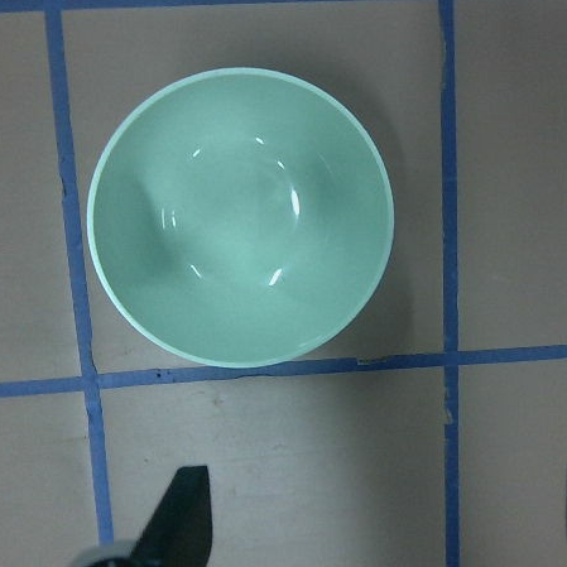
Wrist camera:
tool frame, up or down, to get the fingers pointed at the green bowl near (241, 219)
up
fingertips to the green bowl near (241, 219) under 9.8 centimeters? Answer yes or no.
no
